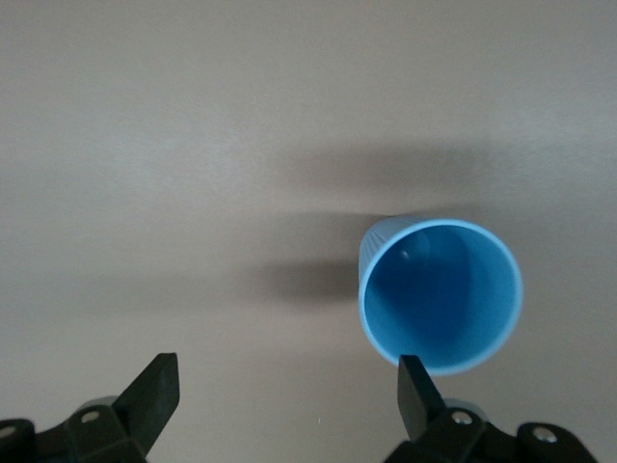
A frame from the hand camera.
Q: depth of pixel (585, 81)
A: About 26.6 centimetres.
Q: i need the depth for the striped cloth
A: Not in the image.
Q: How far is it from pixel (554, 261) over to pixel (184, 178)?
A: About 29.3 centimetres.
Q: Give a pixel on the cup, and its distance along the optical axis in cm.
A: (440, 294), 26.1 centimetres
